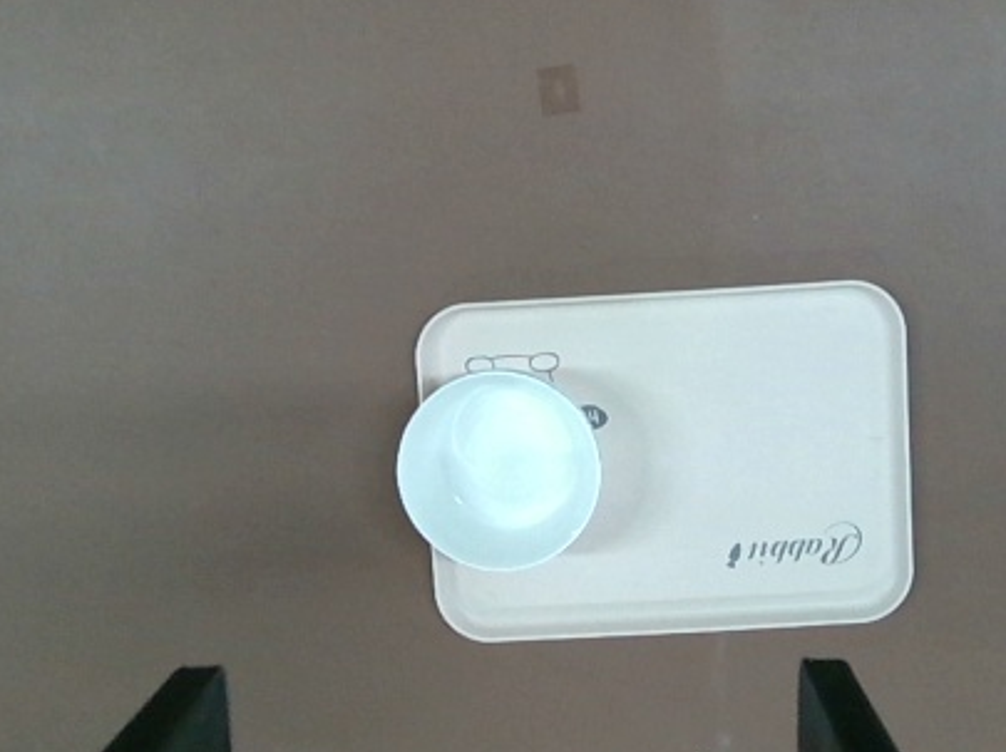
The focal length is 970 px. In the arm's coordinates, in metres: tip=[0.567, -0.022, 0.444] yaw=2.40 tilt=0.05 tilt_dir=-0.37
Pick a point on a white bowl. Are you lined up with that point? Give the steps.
White bowl: pixel (498, 467)
Going straight down, the gripper lands at: (595, 339)
Offset right in the picture ≈ -0.061 m
Offset up in the picture ≈ -0.079 m
Picture right, in the arm's axes = (cos(yaw), sin(yaw)) = (cos(2.40), sin(2.40)) = (-0.737, 0.675)
Picture up, in the arm's axes = (-sin(yaw), cos(yaw)) = (-0.675, -0.737)
Move = offset right · picture right + offset up · picture up = -0.061 · (-0.737, 0.675) + (-0.079) · (-0.675, -0.737) = (0.098, 0.017) m
Goal = tip + move = (0.567, -0.022) + (0.098, 0.017) = (0.665, -0.005) m
Distance to move = √(0.098² + 0.017²) = 0.099 m
Lined up (within 0.02 m)? 0.099 ≥ 0.02, so no
